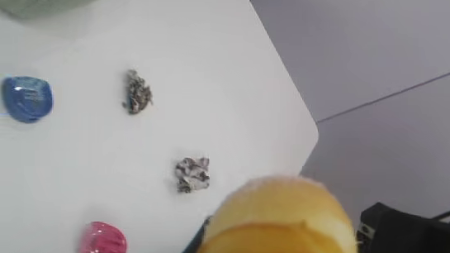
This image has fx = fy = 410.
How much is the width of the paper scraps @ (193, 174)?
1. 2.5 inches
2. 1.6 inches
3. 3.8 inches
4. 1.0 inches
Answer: 2. 1.6 inches
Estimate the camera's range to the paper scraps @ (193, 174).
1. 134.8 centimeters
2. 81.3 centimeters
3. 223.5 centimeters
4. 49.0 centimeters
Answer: 4. 49.0 centimeters
